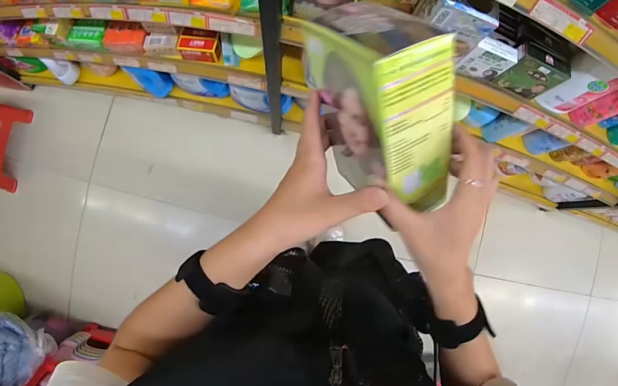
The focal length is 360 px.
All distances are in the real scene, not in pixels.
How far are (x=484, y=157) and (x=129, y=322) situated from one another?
1.112 ft

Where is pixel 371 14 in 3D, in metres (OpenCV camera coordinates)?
(0.045, -0.130, 0.235)

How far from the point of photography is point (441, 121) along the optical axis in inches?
9.75

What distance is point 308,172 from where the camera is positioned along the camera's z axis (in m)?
0.28

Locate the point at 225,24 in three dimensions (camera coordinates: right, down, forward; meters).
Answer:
(-0.145, -0.296, 0.570)

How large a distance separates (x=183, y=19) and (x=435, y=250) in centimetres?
55.9

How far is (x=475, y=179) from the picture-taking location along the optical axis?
251 mm

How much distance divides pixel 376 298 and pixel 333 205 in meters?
0.22

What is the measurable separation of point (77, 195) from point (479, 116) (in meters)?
1.40

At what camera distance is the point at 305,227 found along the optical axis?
10.37 inches

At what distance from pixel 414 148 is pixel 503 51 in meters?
0.36

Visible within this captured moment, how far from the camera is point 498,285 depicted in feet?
4.34

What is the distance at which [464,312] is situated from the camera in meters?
0.28

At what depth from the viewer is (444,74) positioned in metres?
0.22

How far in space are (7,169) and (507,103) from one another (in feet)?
5.78

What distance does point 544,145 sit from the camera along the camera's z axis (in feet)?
2.48

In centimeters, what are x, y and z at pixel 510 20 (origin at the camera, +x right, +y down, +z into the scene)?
(32.8, -28.5, 47.2)

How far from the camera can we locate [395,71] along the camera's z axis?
0.20 metres
